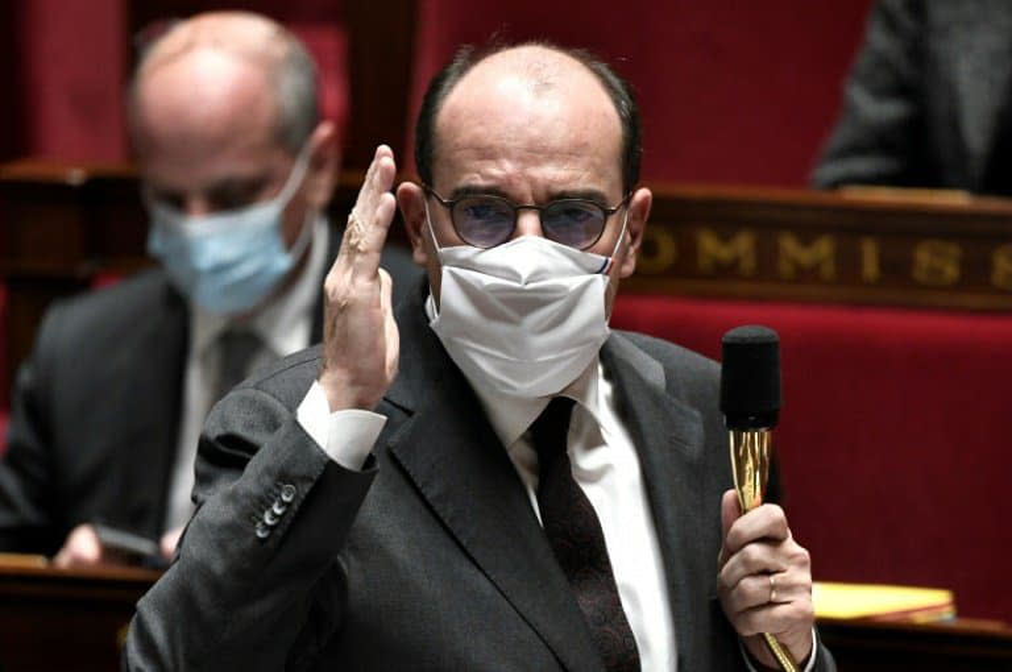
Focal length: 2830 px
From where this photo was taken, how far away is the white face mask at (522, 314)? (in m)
1.87 m
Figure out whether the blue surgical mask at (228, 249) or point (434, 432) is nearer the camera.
point (434, 432)
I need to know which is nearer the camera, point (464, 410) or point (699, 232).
point (464, 410)
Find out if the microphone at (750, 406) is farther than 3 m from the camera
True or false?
false
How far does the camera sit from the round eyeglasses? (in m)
1.87 m
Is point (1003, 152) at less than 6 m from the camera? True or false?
true
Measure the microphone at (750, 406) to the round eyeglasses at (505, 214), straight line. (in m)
0.21 m
